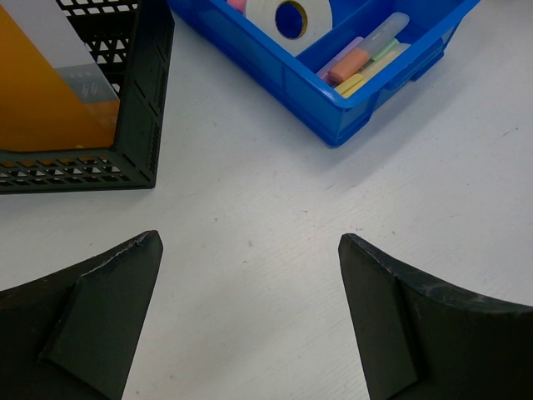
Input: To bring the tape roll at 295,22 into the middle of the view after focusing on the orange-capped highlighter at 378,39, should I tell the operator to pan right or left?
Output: left
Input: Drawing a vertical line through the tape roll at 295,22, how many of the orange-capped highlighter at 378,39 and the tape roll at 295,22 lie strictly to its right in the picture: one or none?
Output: one
